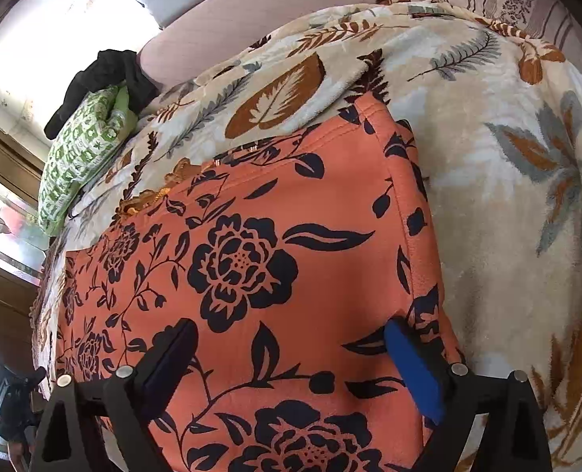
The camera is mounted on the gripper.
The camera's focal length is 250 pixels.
Query: Which of these is closer to the viewer: the spot at pixel x=346, y=292 or the spot at pixel x=159, y=181?
Result: The spot at pixel x=346, y=292.
Query: Which sits further from the lens, the spot at pixel x=153, y=289 or the spot at pixel x=225, y=82?
Result: The spot at pixel x=225, y=82.
Query: If I'm looking through this camera, how far away is the spot at pixel x=411, y=109? Answer in mm.
Result: 172 mm.
Query: What distance separates the spot at pixel x=304, y=84 from the camera? Answer in mm.
Result: 263 mm.
Query: what depth is the spot at pixel x=128, y=320 at
Answer in mm.
Result: 166 mm.
Query: What's the distance between the spot at pixel x=159, y=181 and the spot at pixel x=304, y=84? Answer in mm.
Result: 236 mm.
Query: How distant is the spot at pixel x=346, y=292 from the spot at pixel x=411, y=109? Answer in mm.
Result: 168 mm.
Query: how far apart the spot at pixel x=153, y=289 and the spot at pixel x=128, y=320
Answer in mm.
Result: 40 mm.
